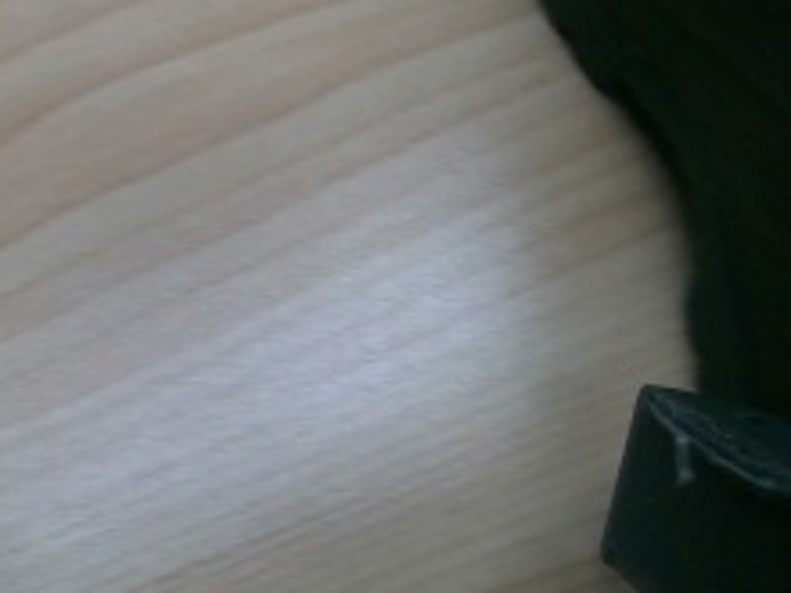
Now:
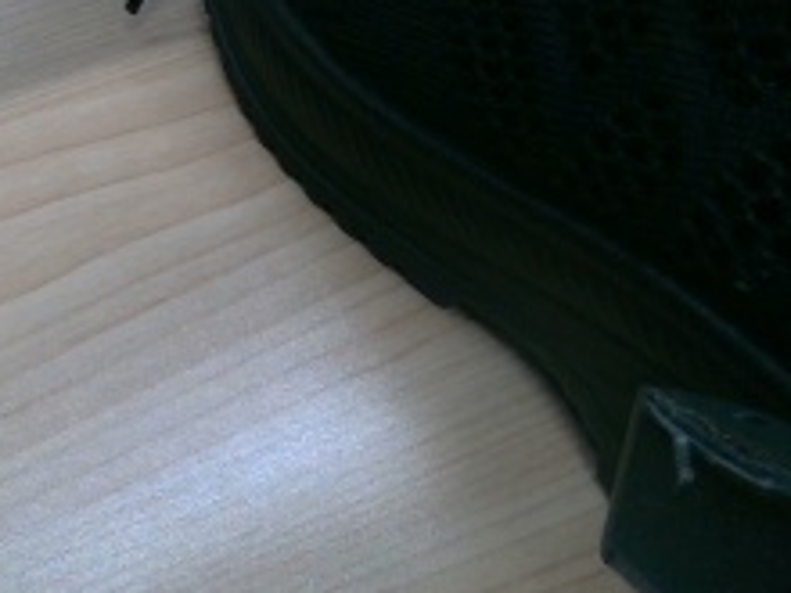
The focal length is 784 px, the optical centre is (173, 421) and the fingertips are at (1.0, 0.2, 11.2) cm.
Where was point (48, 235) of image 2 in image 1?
[290, 55]
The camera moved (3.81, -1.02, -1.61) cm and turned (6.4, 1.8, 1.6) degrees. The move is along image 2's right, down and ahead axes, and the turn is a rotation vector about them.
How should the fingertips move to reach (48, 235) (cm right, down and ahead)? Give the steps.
In image 1: (290, 55)
Lens distortion: small
Corrected for the turn = (290, 55) rotated by (-6.4, -1.8, -1.6) degrees = (252, 155)
Parallax in x = 252 - 48 = 204 px
Pixels from centre = 252 - 173 = 79 px
Depth = (focal length × move right - pixels from centre × move ahead) / parallax = (784 × 3.81 - 79 × (-1.61)) / 204 = (2987.04 - (-127.19)) / 204 = 3114.23 / 204 = 15.3 cm
Right of the camera = (x - centre x) × depth / focal length = (48 - 173) × 15.3 / 784 = -2.4 cm
Down from the camera = (y - centre y) × depth / focal length = (235 - 421) × 15.3 / 784 = -3.6 cm
Offset = (right, down, depth) - fingertips = (-2.4, -3.6, 15.3) - (1.0, 0.2, 11.2) = (-3.4, -3.8, 4.1) cm
Between the fingers? no
